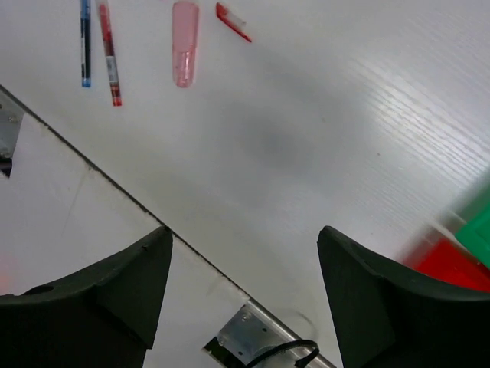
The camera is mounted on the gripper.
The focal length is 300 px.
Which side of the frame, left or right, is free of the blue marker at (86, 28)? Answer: right
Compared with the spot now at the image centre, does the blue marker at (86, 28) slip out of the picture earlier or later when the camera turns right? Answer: earlier
